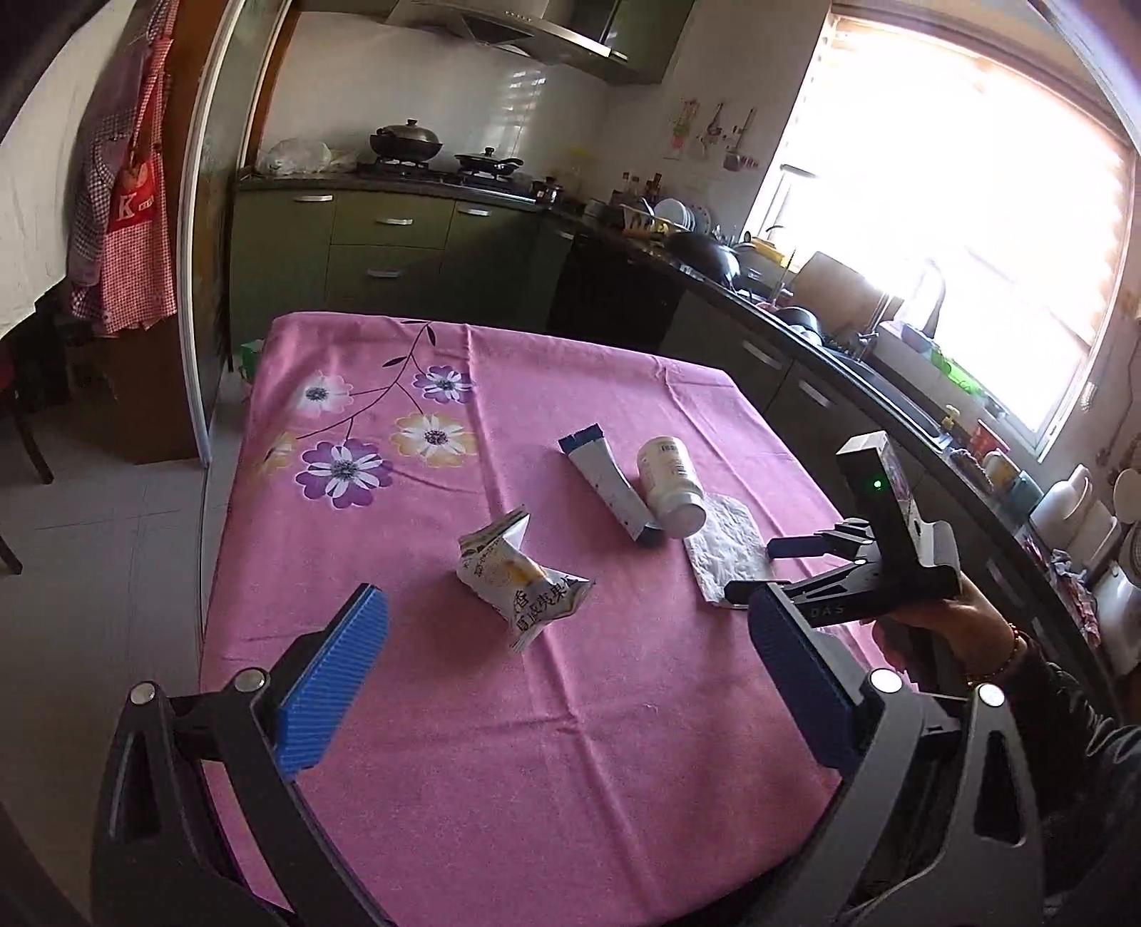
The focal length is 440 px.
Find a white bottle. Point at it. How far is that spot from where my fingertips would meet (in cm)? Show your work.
Where the fingertips would meet: at (565, 582), depth ≈ 13.1 cm
White bottle: at (675, 497), depth ≈ 32.2 cm
Ahead = object depth - fingertip depth = 32.2 - 13.1 = 19.1 cm
Right of the fingertips ≈ 8.2 cm
Down from the fingertips ≈ -1.3 cm
Distance = √(ahead² + right² + down²) = √(19.1² + 8.2² + (-1.3)²) = 20.8 cm
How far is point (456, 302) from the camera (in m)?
1.738
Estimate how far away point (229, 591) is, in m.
0.186
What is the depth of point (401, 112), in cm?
141.8
